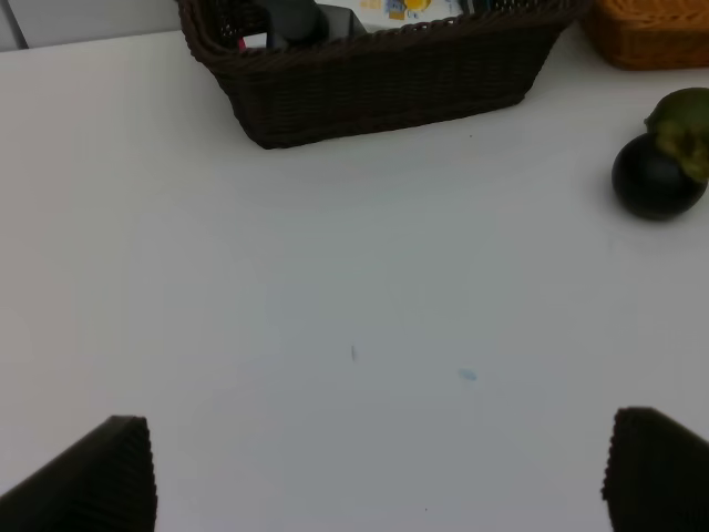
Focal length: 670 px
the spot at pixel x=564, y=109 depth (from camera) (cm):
56.2
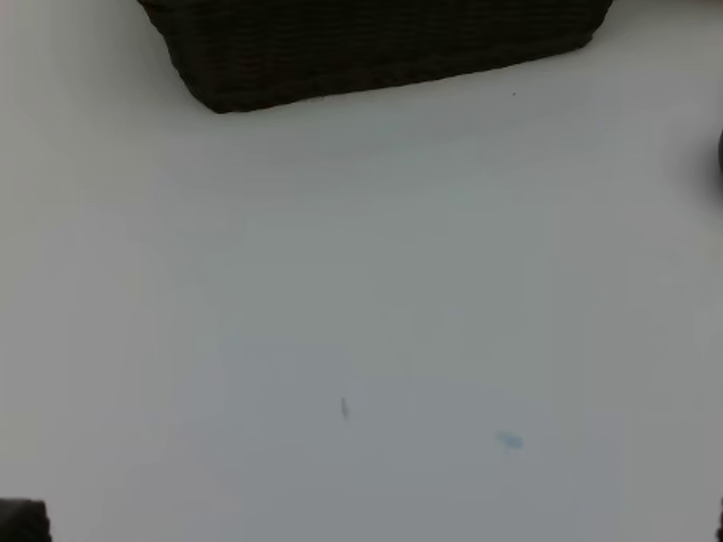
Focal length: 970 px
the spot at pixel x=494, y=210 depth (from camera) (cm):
49.3
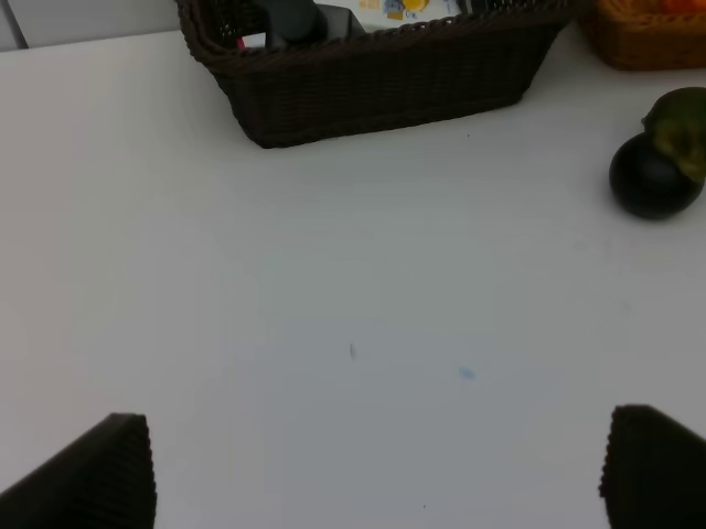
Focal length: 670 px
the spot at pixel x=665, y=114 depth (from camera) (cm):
47.8
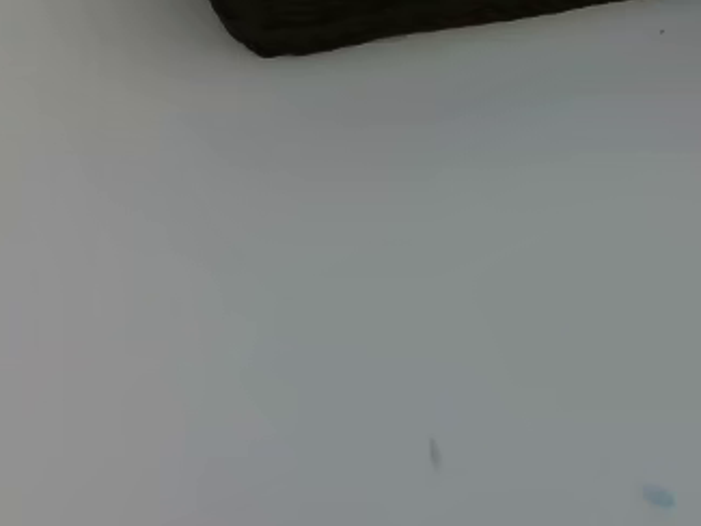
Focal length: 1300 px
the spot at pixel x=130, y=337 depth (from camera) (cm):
45.6
